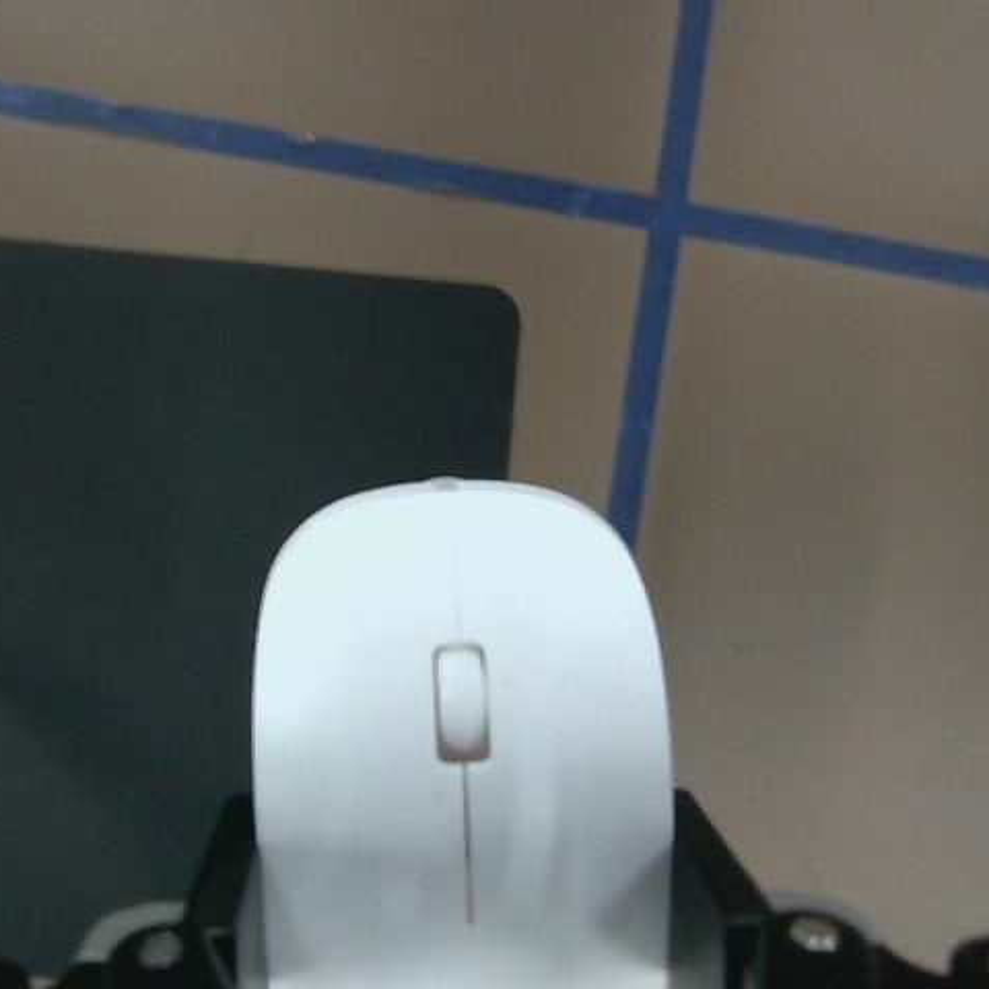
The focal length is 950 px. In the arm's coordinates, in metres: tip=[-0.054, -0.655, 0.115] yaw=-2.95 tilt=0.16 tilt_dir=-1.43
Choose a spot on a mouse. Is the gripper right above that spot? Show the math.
Mouse: at (462, 699)
Spot straight below the gripper: (458, 846)
Gap right in the picture ≈ -0.001 m
Gap up in the picture ≈ 0.029 m
Picture right, in the arm's axes = (cos(yaw), sin(yaw)) = (cos(-2.95), sin(-2.95)) = (-0.982, -0.190)
Picture up, in the arm's axes = (-sin(yaw), cos(yaw)) = (0.190, -0.982)
Move = gap right * picture right + gap up * picture up = -0.001 * (-0.982, -0.190) + 0.029 * (0.190, -0.982) = (0.006, -0.028) m
Target = tip + move = (-0.054, -0.655) + (0.006, -0.028) = (-0.048, -0.683) m
Length of the move = sqrt(0.006^2 + (-0.028)^2) = 0.029 m
Lined up (within 0.02 m)? 0.029 >= 0.02, so no
